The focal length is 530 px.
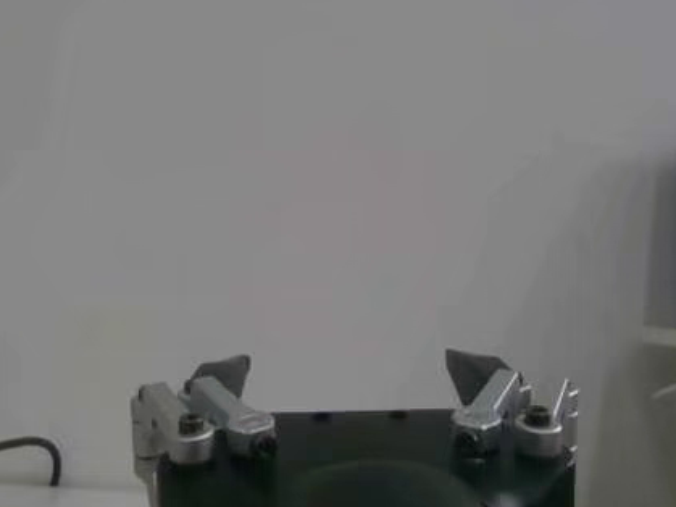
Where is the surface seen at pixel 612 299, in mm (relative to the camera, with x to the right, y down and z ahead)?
(320, 54, 620)

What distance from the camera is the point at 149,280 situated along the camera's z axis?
53.8 cm

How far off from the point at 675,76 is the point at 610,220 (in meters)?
0.217

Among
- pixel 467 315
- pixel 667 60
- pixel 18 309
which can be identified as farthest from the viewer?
pixel 667 60

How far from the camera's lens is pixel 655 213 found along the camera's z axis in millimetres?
643

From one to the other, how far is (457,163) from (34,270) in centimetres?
45.6

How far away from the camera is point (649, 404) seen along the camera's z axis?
61.6 centimetres

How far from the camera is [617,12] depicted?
65.8cm

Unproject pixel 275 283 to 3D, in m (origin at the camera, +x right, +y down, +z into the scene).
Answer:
(-0.066, 0.031, 0.558)

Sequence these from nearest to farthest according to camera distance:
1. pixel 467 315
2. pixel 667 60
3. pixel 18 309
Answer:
pixel 18 309 < pixel 467 315 < pixel 667 60

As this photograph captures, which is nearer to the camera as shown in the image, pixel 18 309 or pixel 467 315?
pixel 18 309

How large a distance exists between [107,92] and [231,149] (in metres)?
0.136

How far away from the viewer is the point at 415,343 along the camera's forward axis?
1.899 feet

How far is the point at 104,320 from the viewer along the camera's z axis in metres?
0.529

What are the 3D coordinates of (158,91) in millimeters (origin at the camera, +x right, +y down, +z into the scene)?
(-185, -167, 545)

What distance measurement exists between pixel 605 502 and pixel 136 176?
24.60 inches

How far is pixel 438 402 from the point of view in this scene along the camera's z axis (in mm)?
576

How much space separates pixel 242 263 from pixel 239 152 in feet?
0.383

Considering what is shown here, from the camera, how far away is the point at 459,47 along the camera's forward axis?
60.7cm

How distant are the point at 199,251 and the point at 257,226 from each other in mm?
64

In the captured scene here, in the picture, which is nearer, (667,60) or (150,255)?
(150,255)

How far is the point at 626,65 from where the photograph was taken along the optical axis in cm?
65.5

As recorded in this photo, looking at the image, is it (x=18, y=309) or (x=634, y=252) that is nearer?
(x=18, y=309)
